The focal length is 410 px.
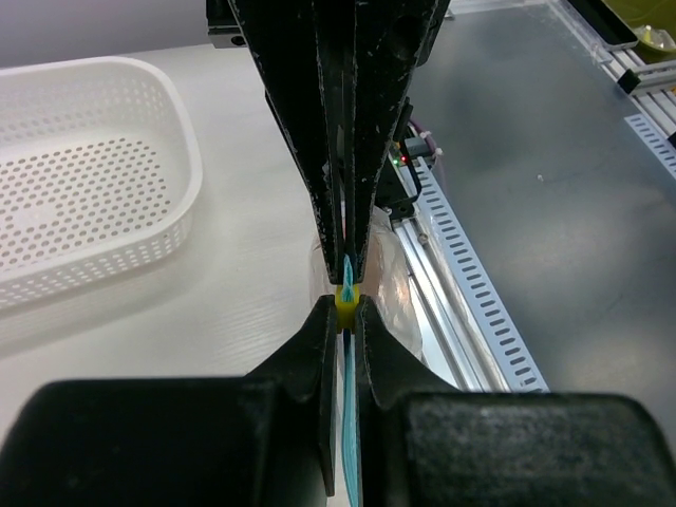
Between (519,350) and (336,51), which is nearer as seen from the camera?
(336,51)

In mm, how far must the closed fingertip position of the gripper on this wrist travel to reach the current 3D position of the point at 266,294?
288

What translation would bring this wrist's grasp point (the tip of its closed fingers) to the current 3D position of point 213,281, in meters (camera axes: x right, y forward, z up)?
(-0.134, 0.275, -0.009)

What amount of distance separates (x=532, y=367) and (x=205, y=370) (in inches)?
12.76

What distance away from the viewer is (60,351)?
375 millimetres

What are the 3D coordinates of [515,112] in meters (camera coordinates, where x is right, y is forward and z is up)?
(0.250, 0.594, 0.205)

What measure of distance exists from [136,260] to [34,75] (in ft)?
0.735

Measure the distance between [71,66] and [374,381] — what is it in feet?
1.659

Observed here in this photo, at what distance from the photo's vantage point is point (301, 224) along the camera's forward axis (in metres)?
0.469

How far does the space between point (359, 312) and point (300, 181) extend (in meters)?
0.391

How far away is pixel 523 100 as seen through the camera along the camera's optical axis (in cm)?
60.7

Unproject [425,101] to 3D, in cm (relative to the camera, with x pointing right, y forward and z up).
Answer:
(11.6, 58.4, 21.6)

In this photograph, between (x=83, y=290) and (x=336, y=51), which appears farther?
(x=83, y=290)

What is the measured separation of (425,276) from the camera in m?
0.455

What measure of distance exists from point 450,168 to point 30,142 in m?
0.500

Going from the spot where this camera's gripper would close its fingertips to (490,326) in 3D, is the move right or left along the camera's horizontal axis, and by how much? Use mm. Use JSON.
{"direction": "right", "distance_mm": 154}

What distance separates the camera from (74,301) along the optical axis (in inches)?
15.67

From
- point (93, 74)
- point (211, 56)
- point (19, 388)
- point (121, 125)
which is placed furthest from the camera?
point (211, 56)

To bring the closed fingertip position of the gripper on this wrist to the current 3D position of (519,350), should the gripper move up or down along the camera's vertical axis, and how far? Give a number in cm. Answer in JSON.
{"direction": "down", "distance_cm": 8.0}

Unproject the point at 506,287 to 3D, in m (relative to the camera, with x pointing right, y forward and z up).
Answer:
(0.181, 0.458, -0.037)

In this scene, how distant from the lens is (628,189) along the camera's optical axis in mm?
548

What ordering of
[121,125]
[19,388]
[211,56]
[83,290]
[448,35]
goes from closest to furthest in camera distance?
[19,388] < [83,290] < [121,125] < [211,56] < [448,35]

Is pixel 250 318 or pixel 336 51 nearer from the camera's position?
pixel 336 51

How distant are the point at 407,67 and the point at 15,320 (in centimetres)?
44.5

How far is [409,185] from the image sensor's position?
0.507 metres

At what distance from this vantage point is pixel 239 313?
0.412 m

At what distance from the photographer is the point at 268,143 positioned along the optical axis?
0.519m
